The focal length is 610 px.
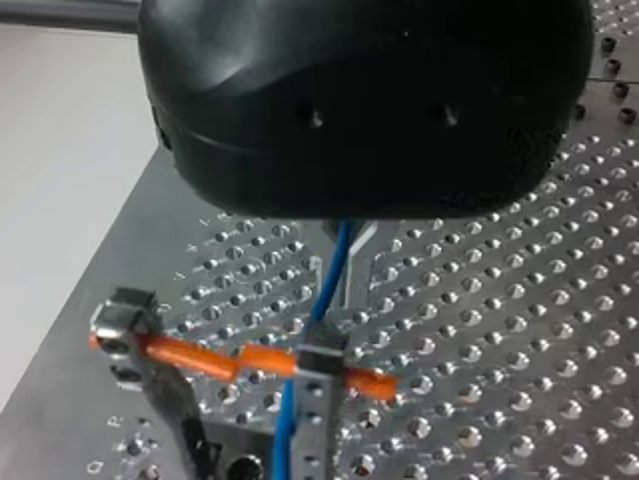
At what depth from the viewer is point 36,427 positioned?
246 millimetres

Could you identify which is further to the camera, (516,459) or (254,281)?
(254,281)

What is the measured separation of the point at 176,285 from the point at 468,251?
0.490 feet

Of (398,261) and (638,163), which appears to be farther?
(638,163)

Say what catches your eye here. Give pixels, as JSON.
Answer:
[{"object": "blue cable", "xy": [320, 301]}, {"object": "orange clip", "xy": [266, 361]}, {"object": "post", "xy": [316, 421]}]

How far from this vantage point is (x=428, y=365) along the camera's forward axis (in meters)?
0.27

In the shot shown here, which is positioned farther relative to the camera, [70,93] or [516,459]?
[70,93]

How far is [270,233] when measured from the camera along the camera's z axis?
32.4cm

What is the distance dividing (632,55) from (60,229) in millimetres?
1211

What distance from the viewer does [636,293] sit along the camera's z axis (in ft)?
0.97

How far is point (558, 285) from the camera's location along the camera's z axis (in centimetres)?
29.9

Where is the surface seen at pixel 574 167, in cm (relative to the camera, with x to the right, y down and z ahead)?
(14.8, -4.2, 36.2)

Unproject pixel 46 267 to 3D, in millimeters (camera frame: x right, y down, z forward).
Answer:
(-579, 57, 1271)

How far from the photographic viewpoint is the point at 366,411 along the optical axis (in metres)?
0.25

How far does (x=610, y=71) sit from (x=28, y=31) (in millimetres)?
1974

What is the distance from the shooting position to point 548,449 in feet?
0.79

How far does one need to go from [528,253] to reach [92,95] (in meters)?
1.62

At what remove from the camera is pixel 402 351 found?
27.2cm
